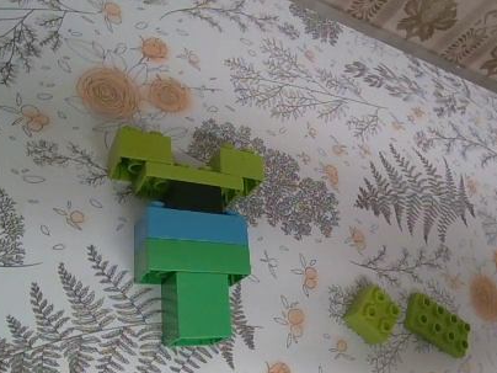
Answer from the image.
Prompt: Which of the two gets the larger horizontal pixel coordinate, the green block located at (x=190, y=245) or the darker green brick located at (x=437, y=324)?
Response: the darker green brick

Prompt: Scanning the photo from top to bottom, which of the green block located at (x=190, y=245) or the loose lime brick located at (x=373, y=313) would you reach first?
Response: the green block

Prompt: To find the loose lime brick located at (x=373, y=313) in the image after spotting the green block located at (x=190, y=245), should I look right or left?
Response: right

